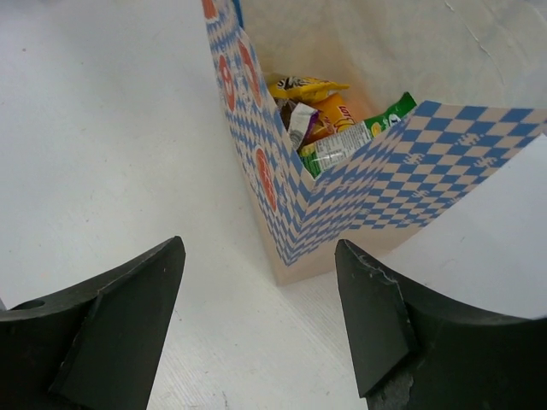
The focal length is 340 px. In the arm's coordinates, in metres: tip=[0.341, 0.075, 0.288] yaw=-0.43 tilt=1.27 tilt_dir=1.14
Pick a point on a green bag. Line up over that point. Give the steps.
Green bag: at (393, 109)
Where the gripper would land: (267, 308)
Gap right in the picture ≈ 0.134 m
Gap up in the picture ≈ 0.195 m
Picture right, in the arm's axes = (cos(yaw), sin(yaw)) = (cos(-0.43), sin(-0.43)) = (0.909, -0.417)
Picture up, in the arm's axes = (-sin(yaw), cos(yaw)) = (0.417, 0.909)
Move = gap right × picture right + gap up × picture up = 0.134 × (0.909, -0.417) + 0.195 × (0.417, 0.909) = (0.203, 0.121) m
Target = tip + move = (0.341, 0.075) + (0.203, 0.121) = (0.544, 0.196) m
Length of the move = √(0.203² + 0.121²) = 0.236 m
Lined up to begin with (within 0.02 m)? 0.236 ≥ 0.02, so no
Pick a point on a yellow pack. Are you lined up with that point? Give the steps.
Yellow pack: at (303, 85)
Where the gripper would land: (267, 308)
Gap right in the picture ≈ 0.042 m
Gap up in the picture ≈ 0.247 m
Picture right, in the arm's axes = (cos(yaw), sin(yaw)) = (cos(-0.43), sin(-0.43)) = (0.909, -0.417)
Picture up, in the arm's axes = (-sin(yaw), cos(yaw)) = (0.417, 0.909)
Move = gap right × picture right + gap up × picture up = 0.042 × (0.909, -0.417) + 0.247 × (0.417, 0.909) = (0.141, 0.207) m
Target = tip + move = (0.341, 0.075) + (0.141, 0.207) = (0.482, 0.282) m
Length of the move = √(0.141² + 0.207²) = 0.250 m
Lined up (within 0.02 m)? 0.250 ≥ 0.02, so no
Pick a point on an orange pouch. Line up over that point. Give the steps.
Orange pouch: at (335, 111)
Where the gripper would land: (267, 308)
Gap right in the picture ≈ 0.082 m
Gap up in the picture ≈ 0.226 m
Picture right, in the arm's axes = (cos(yaw), sin(yaw)) = (cos(-0.43), sin(-0.43)) = (0.909, -0.417)
Picture up, in the arm's axes = (-sin(yaw), cos(yaw)) = (0.417, 0.909)
Move = gap right × picture right + gap up × picture up = 0.082 × (0.909, -0.417) + 0.226 × (0.417, 0.909) = (0.169, 0.171) m
Target = tip + move = (0.341, 0.075) + (0.169, 0.171) = (0.510, 0.246) m
Length of the move = √(0.169² + 0.171²) = 0.240 m
Lined up to begin with (within 0.02 m)? 0.240 ≥ 0.02, so no
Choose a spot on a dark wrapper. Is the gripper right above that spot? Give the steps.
Dark wrapper: at (286, 111)
Where the gripper would land: (267, 308)
Gap right in the picture ≈ 0.021 m
Gap up in the picture ≈ 0.213 m
Picture right, in the arm's axes = (cos(yaw), sin(yaw)) = (cos(-0.43), sin(-0.43)) = (0.909, -0.417)
Picture up, in the arm's axes = (-sin(yaw), cos(yaw)) = (0.417, 0.909)
Move = gap right × picture right + gap up × picture up = 0.021 × (0.909, -0.417) + 0.213 × (0.417, 0.909) = (0.108, 0.185) m
Target = tip + move = (0.341, 0.075) + (0.108, 0.185) = (0.449, 0.260) m
Length of the move = √(0.108² + 0.185²) = 0.214 m
Lined up (within 0.02 m)? 0.214 ≥ 0.02, so no
